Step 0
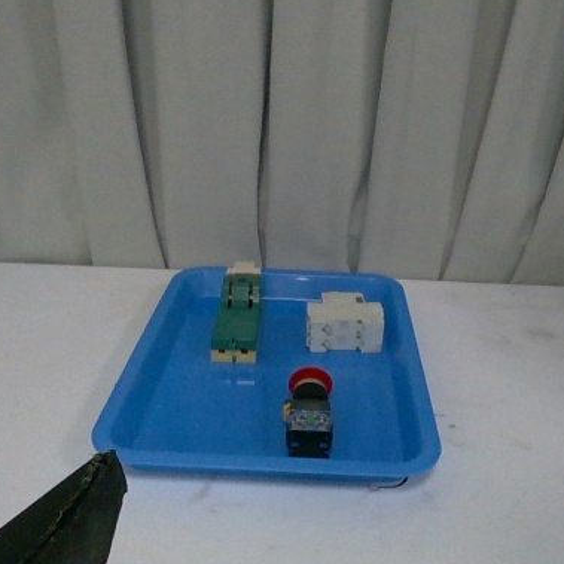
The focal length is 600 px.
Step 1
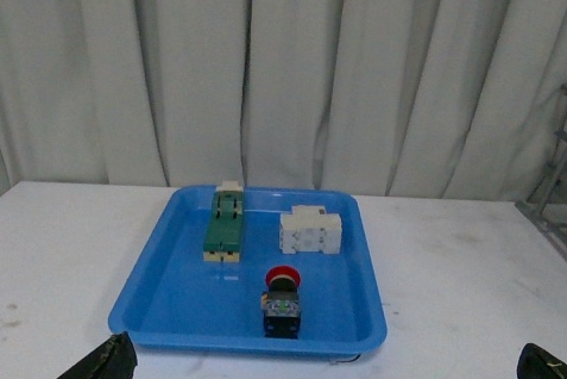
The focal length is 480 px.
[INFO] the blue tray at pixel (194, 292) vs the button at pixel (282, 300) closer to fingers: the button
